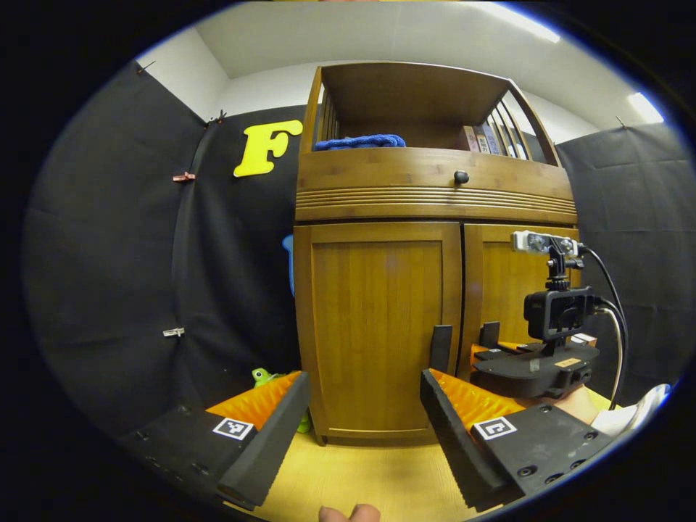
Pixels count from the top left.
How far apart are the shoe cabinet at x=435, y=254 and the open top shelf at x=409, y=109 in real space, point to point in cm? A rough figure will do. 71
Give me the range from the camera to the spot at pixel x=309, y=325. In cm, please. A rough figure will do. 37
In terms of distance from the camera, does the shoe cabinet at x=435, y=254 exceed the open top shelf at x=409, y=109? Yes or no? No
